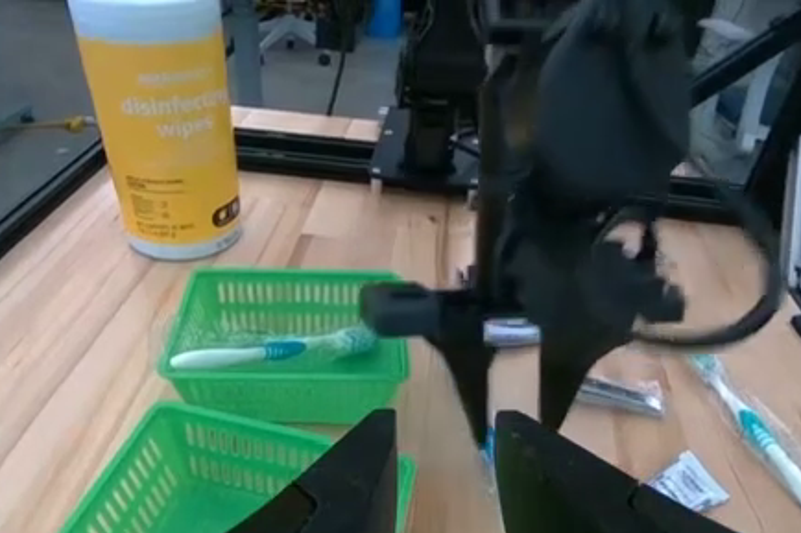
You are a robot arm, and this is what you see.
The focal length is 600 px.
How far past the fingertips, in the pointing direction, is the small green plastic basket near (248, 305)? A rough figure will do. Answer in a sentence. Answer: The approach-axis offset between the TCP and the small green plastic basket near (248, 305) is 32 centimeters.
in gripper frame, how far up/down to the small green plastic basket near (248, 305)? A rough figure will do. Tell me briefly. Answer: Move the gripper 7 centimeters down.
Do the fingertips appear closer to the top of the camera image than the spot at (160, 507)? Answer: Yes.
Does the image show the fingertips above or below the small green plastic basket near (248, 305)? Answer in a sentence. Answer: The fingertips appear below the small green plastic basket near (248, 305) in the image.
